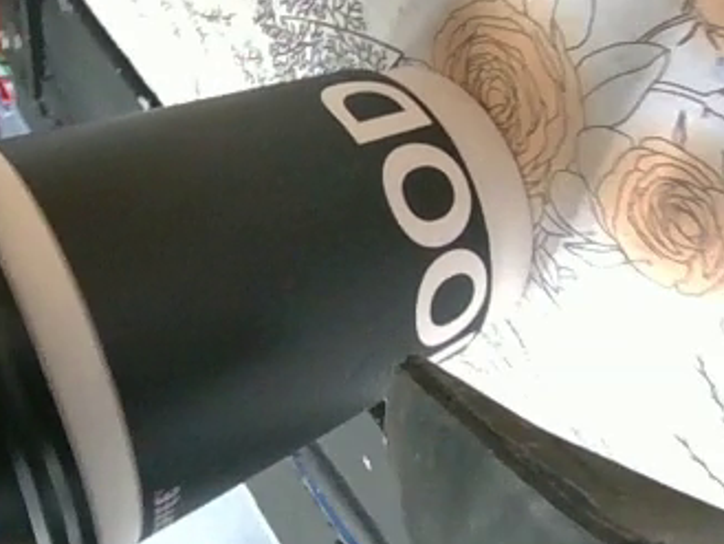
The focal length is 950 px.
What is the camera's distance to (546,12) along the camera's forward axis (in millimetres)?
175

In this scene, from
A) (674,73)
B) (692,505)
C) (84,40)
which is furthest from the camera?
(84,40)

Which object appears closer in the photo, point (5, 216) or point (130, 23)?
point (5, 216)

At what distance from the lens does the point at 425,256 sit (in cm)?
17.6

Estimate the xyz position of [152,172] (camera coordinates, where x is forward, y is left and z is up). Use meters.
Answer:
(0.153, 0.034, 0.016)

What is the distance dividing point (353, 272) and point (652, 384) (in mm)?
61

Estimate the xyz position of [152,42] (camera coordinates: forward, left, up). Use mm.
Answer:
(324, 73, 80)

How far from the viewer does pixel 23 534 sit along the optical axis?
0.450 feet

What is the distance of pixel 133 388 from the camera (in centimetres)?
13.9

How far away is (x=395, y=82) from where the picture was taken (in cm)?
19.6

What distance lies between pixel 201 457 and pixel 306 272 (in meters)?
0.035

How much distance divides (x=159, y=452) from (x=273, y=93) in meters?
0.075

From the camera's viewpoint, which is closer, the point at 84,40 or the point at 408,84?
the point at 408,84

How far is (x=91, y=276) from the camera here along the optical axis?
5.44 inches

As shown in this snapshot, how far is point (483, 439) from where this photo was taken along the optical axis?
110 mm

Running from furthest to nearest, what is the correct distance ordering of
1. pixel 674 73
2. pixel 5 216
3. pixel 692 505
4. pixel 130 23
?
pixel 130 23, pixel 674 73, pixel 5 216, pixel 692 505

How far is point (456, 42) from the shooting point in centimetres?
19.6

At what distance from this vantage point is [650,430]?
0.191 m

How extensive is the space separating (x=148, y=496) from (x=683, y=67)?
0.105 meters

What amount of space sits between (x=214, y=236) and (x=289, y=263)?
1.4cm

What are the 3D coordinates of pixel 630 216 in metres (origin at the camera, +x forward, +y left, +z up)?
(0.177, -0.045, 0.010)

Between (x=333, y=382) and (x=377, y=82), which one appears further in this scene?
(x=377, y=82)
